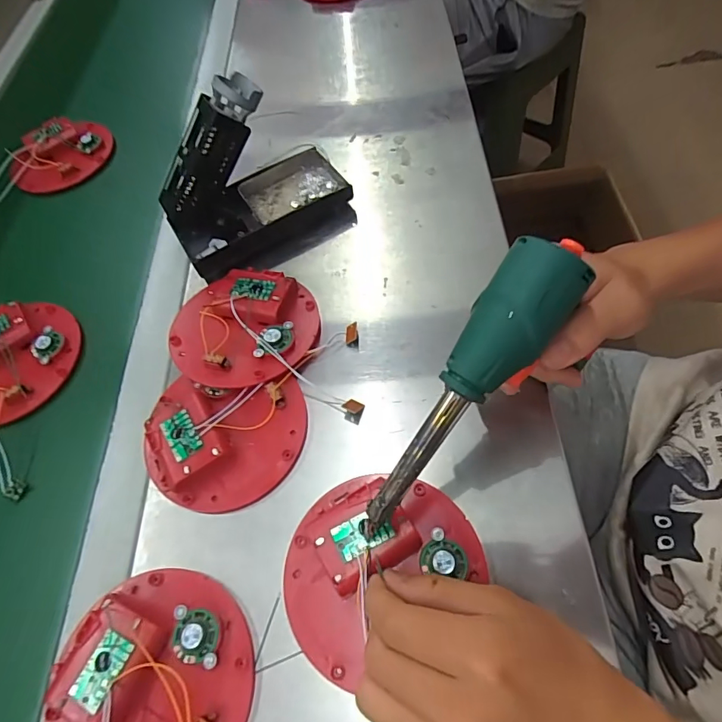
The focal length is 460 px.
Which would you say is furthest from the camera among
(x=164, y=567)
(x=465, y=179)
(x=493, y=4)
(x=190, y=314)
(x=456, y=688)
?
(x=493, y=4)

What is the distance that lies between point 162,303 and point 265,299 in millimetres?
571

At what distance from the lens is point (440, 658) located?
19.8cm

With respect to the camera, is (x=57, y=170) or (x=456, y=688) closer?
(x=456, y=688)

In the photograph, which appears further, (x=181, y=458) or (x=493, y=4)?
(x=493, y=4)

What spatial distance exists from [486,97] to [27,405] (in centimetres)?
106.4

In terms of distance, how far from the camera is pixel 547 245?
0.218m

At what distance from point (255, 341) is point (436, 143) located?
1.001 feet

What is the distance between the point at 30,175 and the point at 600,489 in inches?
28.21

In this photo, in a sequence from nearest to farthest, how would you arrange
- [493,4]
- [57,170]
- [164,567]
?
[164,567] < [57,170] < [493,4]

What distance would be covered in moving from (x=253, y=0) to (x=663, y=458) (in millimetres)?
904

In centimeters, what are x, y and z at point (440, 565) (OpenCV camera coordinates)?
(4.7, 12.2, 27.1)

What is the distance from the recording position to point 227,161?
1.245 feet

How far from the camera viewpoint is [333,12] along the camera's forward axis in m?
0.698

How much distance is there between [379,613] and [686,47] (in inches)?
90.42

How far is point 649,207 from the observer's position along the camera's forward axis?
1.578 m

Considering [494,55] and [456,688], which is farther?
[494,55]

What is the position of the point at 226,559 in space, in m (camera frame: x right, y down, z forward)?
(-0.089, 0.132, 0.302)

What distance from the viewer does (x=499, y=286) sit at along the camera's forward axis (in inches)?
8.84

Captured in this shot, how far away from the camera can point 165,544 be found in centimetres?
31.4

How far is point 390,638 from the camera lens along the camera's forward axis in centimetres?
21.4

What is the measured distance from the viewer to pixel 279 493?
1.043 feet

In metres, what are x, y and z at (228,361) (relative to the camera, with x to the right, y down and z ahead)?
(-0.103, 0.001, 0.352)
